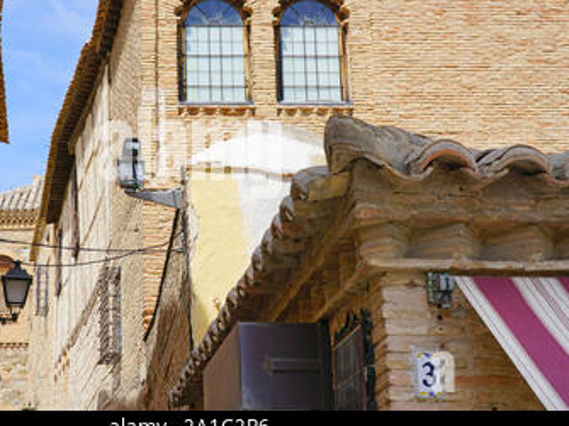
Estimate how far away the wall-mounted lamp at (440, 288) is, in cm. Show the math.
Edge pixels: (440, 272), (440, 308)
Physical size ≈ 17.1 cm
Apparent size = 308 − 272 = 36 px
Focal length ≈ 1080 px
Distance = focal length × physical size / apparent size = 1080 × 17.1 / 36 = 513.0 cm
